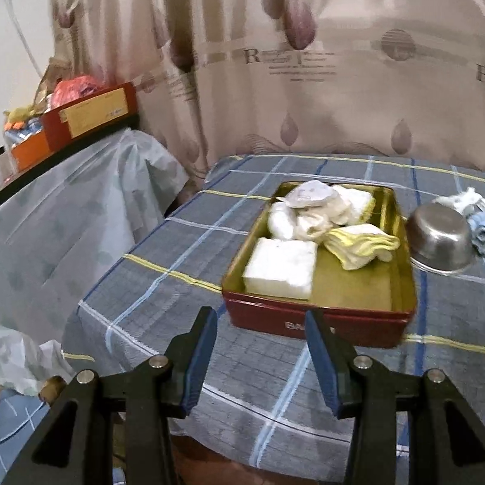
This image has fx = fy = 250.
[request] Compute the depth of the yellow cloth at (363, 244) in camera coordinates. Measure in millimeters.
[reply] 262 mm
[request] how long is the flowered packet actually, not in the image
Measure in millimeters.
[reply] 63 mm
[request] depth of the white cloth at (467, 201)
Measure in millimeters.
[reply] 297 mm
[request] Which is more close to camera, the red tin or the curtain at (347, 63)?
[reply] the red tin
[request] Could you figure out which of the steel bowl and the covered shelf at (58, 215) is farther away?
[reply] the covered shelf
